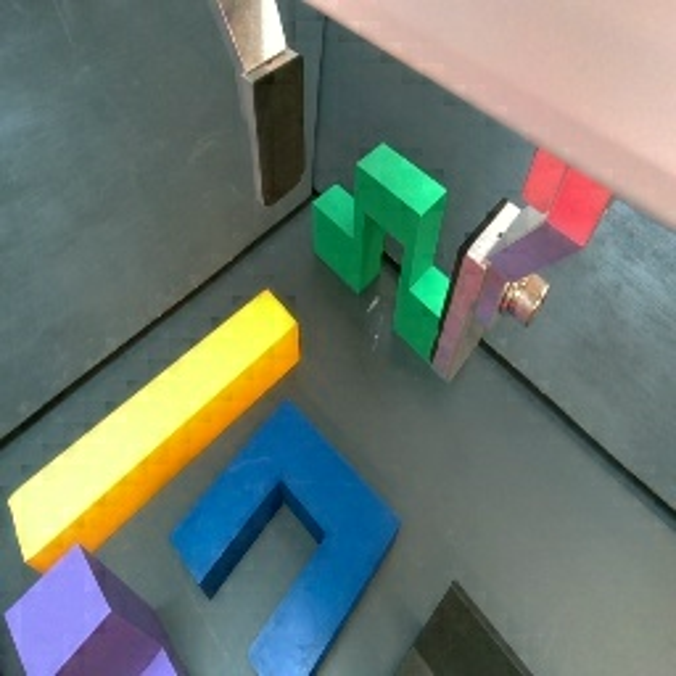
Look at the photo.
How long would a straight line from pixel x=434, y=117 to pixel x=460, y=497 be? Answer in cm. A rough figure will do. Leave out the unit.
23
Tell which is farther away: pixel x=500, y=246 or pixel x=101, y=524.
pixel x=101, y=524
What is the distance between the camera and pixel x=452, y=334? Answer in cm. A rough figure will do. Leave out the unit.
13
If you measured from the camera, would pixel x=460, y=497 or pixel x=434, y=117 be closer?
pixel x=460, y=497
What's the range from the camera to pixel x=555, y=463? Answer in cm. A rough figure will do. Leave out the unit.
30
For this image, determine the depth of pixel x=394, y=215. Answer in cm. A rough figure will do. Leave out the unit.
30
